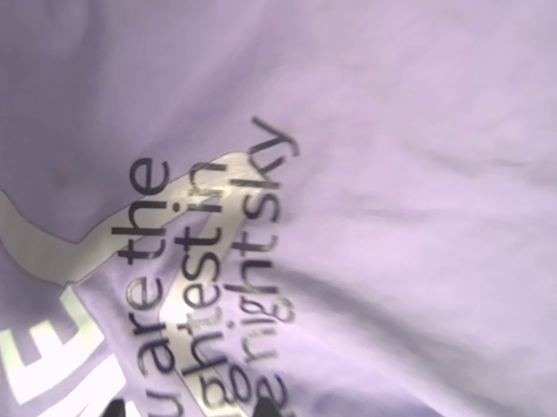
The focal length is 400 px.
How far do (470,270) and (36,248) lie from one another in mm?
176

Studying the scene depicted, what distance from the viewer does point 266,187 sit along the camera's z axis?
155 millimetres

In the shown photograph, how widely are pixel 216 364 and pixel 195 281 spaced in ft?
0.106

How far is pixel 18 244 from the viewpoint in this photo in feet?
0.401

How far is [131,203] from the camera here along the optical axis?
0.136m

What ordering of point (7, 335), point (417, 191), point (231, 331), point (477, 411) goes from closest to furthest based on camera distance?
point (7, 335)
point (231, 331)
point (417, 191)
point (477, 411)

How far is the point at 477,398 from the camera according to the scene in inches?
8.00

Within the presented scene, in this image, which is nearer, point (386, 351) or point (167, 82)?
point (167, 82)

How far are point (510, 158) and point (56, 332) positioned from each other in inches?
7.64

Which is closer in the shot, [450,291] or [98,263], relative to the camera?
[98,263]

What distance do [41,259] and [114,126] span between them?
0.166ft

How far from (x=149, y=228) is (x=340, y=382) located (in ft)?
0.327

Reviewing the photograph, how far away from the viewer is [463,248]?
19.1cm

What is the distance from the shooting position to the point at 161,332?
14.5 centimetres

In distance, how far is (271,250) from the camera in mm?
159

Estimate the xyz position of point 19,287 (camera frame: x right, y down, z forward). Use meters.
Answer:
(-0.089, 0.026, 0.124)

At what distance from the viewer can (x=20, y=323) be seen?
0.125m

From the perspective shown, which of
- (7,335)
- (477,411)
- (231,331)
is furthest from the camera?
(477,411)

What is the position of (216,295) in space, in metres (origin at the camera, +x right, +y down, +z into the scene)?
(-0.024, 0.031, 0.152)

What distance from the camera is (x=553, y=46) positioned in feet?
0.643

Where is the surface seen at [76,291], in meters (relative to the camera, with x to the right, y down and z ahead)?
(-0.072, 0.028, 0.132)

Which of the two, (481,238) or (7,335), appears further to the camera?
(481,238)

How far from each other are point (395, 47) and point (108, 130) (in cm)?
11.4
